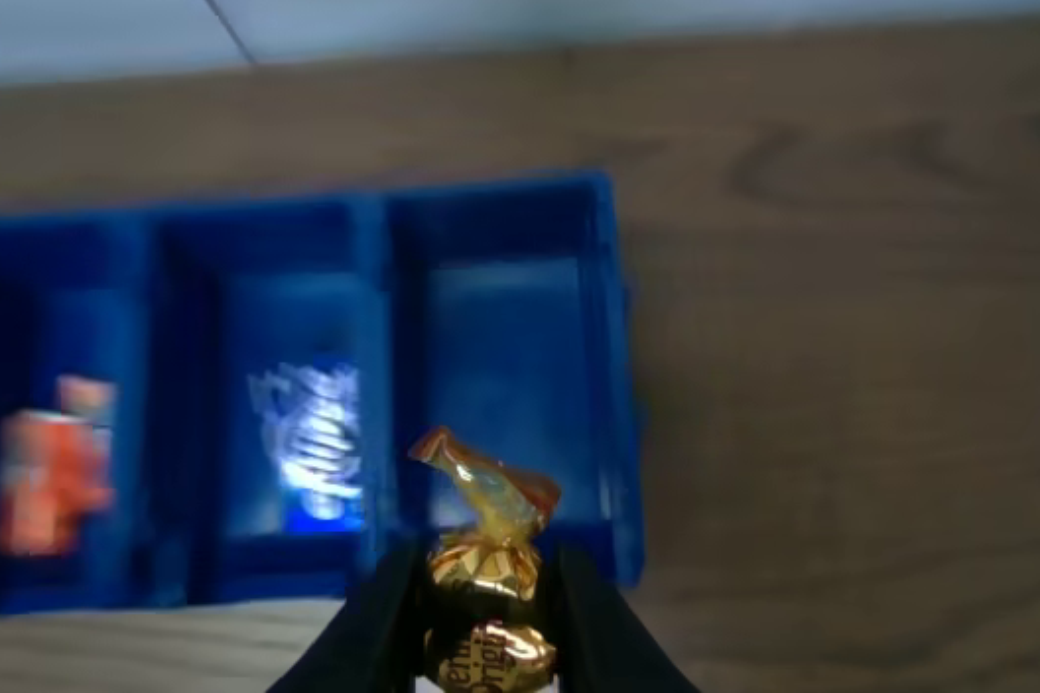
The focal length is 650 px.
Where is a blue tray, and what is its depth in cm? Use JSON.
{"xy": [302, 327], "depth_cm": 33.5}
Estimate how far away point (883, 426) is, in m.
0.320
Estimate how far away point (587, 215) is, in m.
0.281
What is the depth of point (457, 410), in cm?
32.6
